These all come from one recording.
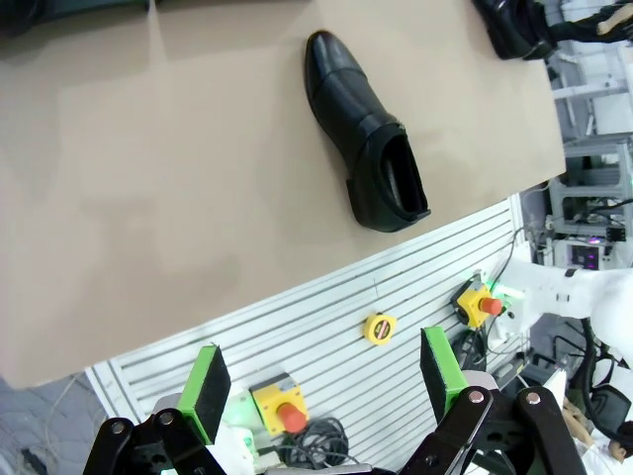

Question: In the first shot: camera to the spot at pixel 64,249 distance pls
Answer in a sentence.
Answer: From the lens, the spot at pixel 64,249 is about 12.4 inches away.

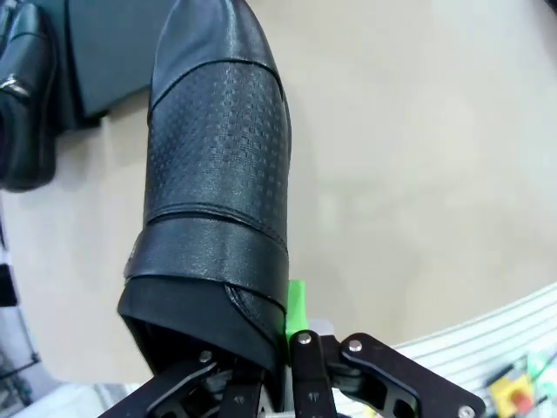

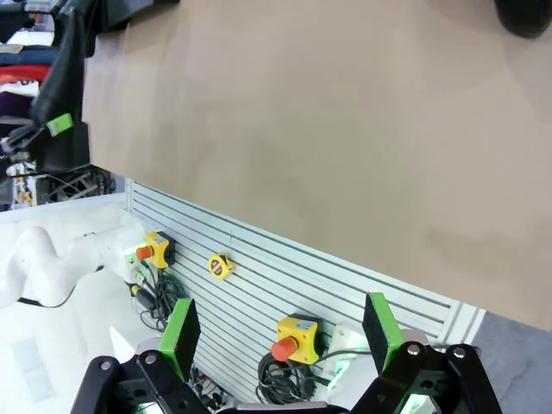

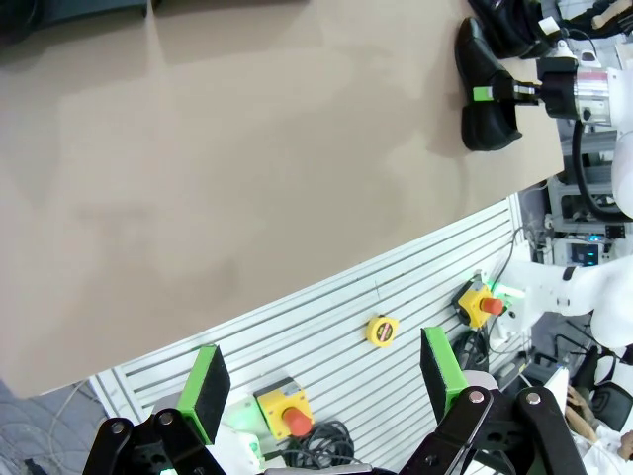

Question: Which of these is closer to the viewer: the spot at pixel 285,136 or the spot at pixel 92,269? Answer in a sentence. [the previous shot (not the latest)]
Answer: From the camera's viewpoint, the closer of the spot at pixel 285,136 and the spot at pixel 92,269 is the spot at pixel 285,136.

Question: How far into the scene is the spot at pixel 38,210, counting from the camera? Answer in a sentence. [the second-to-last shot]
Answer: From where the picture was taken, the spot at pixel 38,210 is about 62.9 inches away.

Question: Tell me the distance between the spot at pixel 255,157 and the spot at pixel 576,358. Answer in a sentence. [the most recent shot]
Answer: The spot at pixel 255,157 and the spot at pixel 576,358 are 127.9 inches apart.

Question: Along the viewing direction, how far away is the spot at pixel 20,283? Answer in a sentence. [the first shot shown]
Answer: The spot at pixel 20,283 lies at roughly 11.4 inches from the camera.

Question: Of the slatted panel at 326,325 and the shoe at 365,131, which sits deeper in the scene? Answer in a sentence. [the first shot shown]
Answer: Of the two, the slatted panel at 326,325 and the shoe at 365,131, the farther is the slatted panel.

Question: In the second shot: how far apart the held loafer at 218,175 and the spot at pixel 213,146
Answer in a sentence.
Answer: The held loafer at 218,175 and the spot at pixel 213,146 sit about 0.5 inches from each other.

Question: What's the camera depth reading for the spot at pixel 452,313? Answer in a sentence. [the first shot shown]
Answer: The range from the camera to the spot at pixel 452,313 is 31.0 inches.

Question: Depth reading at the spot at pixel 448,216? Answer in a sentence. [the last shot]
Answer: The spot at pixel 448,216 lies at roughly 22.4 inches from the camera.

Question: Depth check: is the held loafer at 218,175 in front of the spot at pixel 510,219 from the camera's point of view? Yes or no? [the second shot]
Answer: yes

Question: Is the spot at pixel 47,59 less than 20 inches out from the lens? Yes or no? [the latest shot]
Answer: yes

